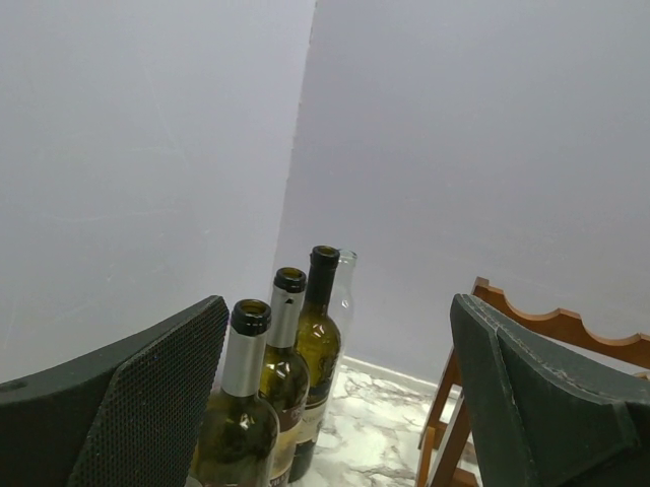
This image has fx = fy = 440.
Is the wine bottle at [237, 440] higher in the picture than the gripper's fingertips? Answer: Nope.
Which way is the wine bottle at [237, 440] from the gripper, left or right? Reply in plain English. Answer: Relative to the end effector, the wine bottle at [237, 440] falls on the left.
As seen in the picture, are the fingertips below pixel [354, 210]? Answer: Yep.
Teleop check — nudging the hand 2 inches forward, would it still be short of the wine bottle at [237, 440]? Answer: nope
